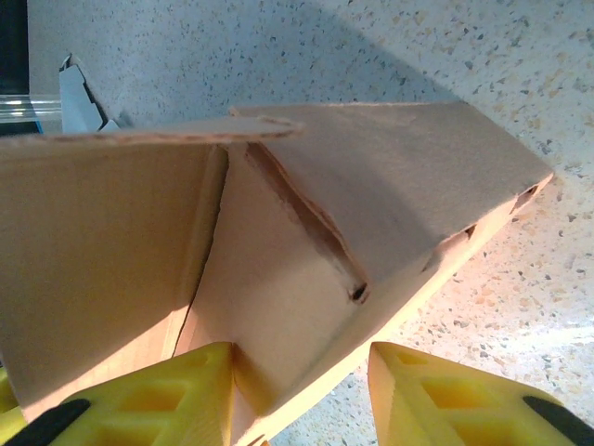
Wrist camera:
1. Is it the case that the spot at pixel <366, 268> is closer to the camera than the spot at pixel <531, 379>? Answer in JSON.
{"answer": true}
2. Depth-wise, the box near <307, 279> or the spot at pixel <574, 249>: which comes first? Answer in JSON.
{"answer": "box near <307, 279>"}
3. Compute the norm of the vector from the spot at pixel <531, 379> to the box near <307, 279>. (in mm) Answer in JSON.
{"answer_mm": 122}
4. Relative to the spot at pixel <161, 340>, how far back does the spot at pixel <158, 59> sit in mm? Answer in JSON.
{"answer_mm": 182}
5. Estimate depth: the spot at pixel <159, 203>. (in mm) Answer in JSON.
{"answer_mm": 72}
6. What's the spatial distance between the spot at pixel <159, 203> and the spot at pixel <281, 397> in mm? Answer in JSON.
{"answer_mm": 51}
7. The spot at pixel <281, 397> is how far from the camera in mm? Answer in JSON.
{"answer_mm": 83}
